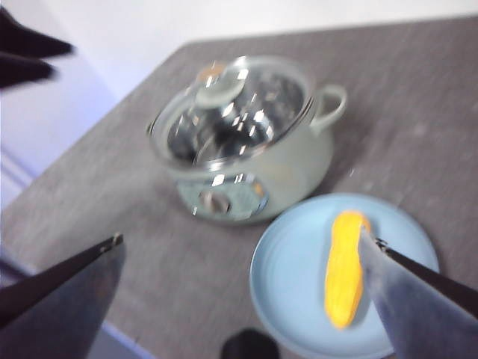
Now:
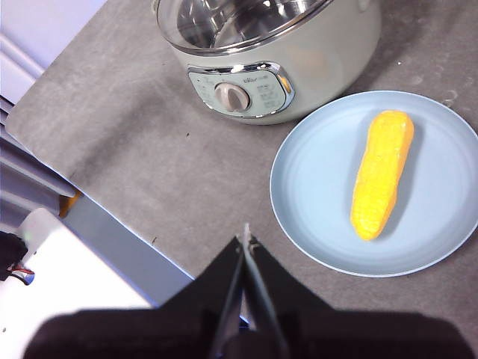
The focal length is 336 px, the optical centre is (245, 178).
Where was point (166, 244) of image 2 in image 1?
[149, 346]
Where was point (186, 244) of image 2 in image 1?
[169, 344]
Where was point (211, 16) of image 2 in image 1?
[194, 137]
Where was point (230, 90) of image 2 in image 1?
[212, 197]
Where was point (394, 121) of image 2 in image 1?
[352, 220]
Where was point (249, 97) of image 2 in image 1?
[229, 203]
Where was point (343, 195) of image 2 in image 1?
[317, 287]
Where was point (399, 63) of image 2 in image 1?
[351, 172]
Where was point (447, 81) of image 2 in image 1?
[391, 187]
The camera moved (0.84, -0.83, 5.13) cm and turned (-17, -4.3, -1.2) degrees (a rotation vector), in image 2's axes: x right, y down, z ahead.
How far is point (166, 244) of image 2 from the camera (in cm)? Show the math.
In image 1: (149, 346)
Lens distortion: small
With the camera's turn undone = (149, 346) rotated by (17, 4.3, 1.2) degrees = (181, 231)
Parallax in x = 181 - 166 = 15 px
Pixels from centre = 181 - 245 = -64 px
Depth = (focal length * move right - pixels from centre * move ahead) / parallax = (336 * 0.84 - (-64) * 5.13) / 15 = (282.24 - (-328.32)) / 15 = 610.56 / 15 = 40.7 cm
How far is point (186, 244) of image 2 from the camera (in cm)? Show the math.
In image 1: (169, 344)
Lens distortion: small
With the camera's turn undone = (169, 344) rotated by (17, 4.3, 1.2) degrees = (199, 230)
Parallax in y = 230 - 244 = -14 px
Pixels from centre = 230 - 178 = 52 px
Depth = (focal length * move down - pixels from centre * move ahead) / parallax = (336 * (-0.83) - 52 * 5.13) / (-14) = (-278.88 - 266.76) / (-14) = -545.64 / (-14) = 39.0 cm
